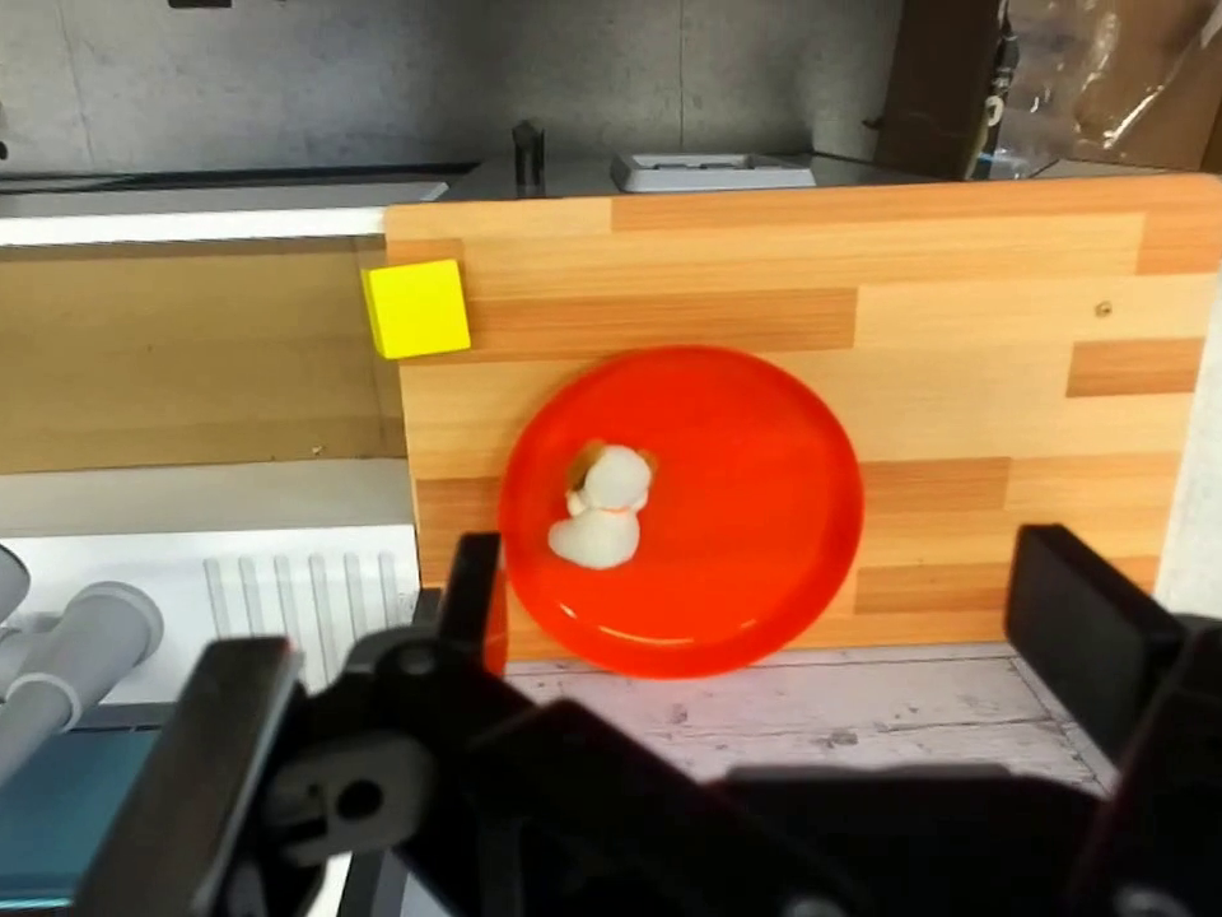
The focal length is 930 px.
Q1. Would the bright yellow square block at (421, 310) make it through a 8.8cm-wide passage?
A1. Yep

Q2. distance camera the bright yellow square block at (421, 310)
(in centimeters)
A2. It's roughly 42cm from the lens.

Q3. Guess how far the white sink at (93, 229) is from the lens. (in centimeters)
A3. It's roughly 45cm from the lens.

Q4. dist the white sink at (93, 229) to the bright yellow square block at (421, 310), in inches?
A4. 7in

